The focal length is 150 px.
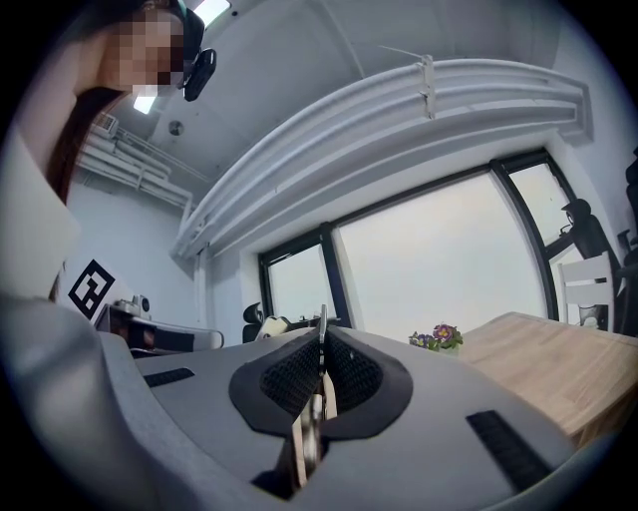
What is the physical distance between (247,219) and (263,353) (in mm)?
1638

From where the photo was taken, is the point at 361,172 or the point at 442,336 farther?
the point at 361,172

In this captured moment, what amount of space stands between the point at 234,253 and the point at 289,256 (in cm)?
67.3

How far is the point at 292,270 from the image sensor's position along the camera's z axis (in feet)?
5.066

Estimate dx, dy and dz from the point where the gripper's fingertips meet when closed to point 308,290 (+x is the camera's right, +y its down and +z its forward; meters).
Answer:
(-0.146, 0.307, 1.317)

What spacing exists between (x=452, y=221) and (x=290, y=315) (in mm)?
1708

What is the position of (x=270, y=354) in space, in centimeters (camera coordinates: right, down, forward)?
(-3.2, 6.0, 7.6)

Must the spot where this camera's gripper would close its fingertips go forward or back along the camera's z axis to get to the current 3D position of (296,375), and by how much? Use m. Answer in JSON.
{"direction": "back", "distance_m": 0.027}

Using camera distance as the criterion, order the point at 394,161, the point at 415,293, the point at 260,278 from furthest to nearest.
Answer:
the point at 260,278
the point at 415,293
the point at 394,161

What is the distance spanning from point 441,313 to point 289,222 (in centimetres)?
141.1

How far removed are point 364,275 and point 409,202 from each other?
29.41 inches

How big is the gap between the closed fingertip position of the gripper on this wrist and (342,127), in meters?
1.056

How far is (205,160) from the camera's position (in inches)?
68.00

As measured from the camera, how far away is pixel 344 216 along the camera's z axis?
1355 millimetres

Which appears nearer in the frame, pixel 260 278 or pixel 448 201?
pixel 448 201

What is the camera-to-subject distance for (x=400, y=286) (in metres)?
1.082

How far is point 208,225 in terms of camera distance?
4.380 ft

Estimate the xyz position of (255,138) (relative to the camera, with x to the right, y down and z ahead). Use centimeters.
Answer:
(-95.2, -160.3, 167.4)

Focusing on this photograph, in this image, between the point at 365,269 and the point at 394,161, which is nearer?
the point at 394,161

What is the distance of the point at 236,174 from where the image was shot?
876 mm

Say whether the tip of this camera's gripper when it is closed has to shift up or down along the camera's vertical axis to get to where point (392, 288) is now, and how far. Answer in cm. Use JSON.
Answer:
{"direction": "down", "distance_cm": 22.4}

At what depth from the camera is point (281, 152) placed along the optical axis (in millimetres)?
866

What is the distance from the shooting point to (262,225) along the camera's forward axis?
4.730 feet

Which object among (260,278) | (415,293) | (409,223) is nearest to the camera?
(415,293)

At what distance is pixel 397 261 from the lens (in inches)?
44.42

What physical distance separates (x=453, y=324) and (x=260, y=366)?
4.334ft

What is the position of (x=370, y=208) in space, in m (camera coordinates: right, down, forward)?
(0.402, -0.400, 1.252)
